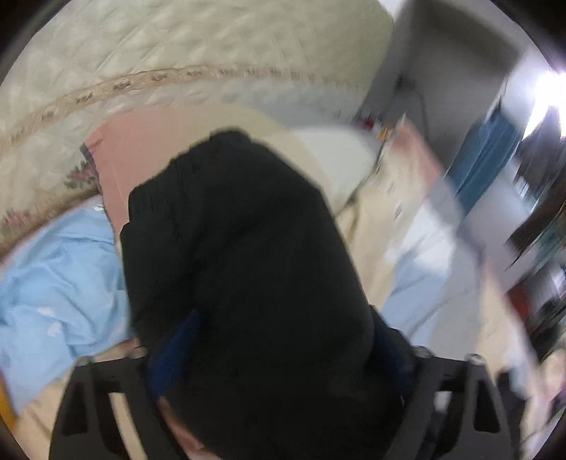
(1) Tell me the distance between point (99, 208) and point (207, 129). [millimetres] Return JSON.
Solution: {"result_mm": 158}
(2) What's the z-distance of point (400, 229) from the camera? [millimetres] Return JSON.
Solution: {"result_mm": 244}
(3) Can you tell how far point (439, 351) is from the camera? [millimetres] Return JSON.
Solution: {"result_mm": 217}
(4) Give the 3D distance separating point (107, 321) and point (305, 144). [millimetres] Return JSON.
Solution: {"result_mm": 283}
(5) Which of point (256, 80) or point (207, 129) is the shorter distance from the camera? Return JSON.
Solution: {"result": "point (207, 129)"}
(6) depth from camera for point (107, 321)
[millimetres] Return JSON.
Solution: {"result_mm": 155}
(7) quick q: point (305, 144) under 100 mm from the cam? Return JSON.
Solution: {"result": false}
